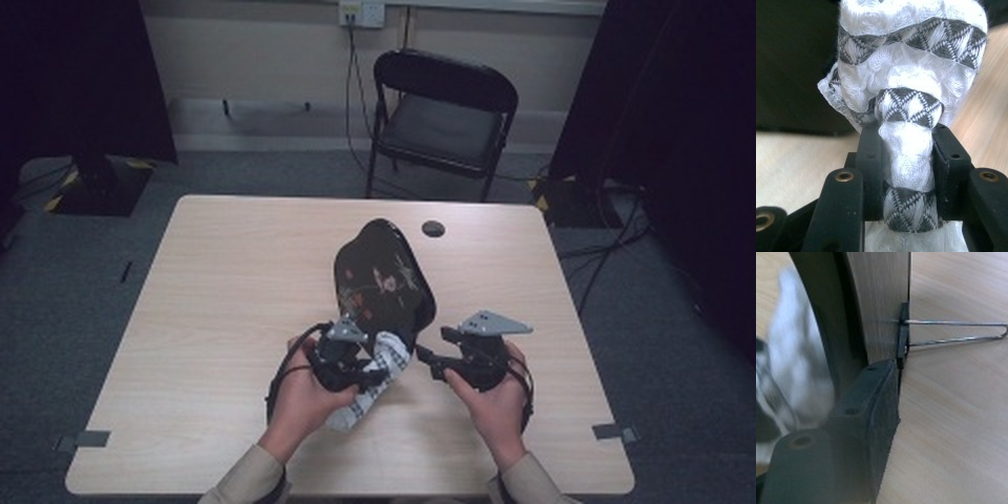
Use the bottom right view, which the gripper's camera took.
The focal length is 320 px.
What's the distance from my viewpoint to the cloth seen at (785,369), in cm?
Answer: about 13.2 centimetres
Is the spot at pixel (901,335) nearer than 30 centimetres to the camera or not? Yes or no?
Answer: yes
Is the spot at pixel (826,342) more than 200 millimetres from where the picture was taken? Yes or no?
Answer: no
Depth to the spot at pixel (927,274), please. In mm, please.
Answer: about 276 millimetres
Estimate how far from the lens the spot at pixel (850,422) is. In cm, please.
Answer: about 7.3 centimetres
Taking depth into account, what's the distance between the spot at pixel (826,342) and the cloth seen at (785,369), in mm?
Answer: about 46 millimetres
